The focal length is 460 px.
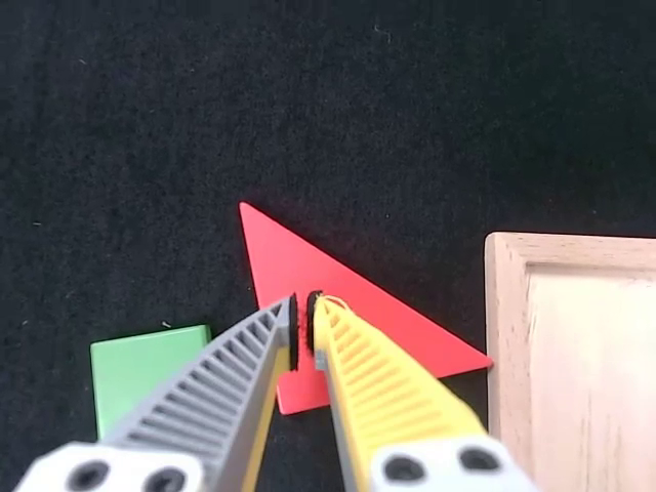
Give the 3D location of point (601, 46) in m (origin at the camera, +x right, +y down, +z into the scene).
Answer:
(0.101, -0.069, 0.166)

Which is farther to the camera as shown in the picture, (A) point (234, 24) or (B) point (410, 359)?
(A) point (234, 24)

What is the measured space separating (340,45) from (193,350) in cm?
11.3

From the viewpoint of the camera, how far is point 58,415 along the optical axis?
14.3 centimetres

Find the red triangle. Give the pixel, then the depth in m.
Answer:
(279, 261), 0.143 m

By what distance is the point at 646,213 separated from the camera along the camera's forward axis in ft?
0.51

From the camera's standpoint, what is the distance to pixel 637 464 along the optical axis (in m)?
0.14

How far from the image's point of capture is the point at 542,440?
0.14 metres

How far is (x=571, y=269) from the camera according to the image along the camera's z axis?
0.15m

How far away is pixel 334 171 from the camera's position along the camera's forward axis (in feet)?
0.51

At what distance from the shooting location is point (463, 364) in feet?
0.46

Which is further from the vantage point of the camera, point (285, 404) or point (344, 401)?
point (285, 404)

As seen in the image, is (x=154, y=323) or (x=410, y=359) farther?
(x=154, y=323)

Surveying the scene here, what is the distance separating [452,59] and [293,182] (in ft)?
0.23

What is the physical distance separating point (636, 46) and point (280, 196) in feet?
0.45

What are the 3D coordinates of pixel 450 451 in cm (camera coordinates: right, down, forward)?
(2.1, 3.3, 7.3)

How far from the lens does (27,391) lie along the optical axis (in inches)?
5.66

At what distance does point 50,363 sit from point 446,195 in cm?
13.7
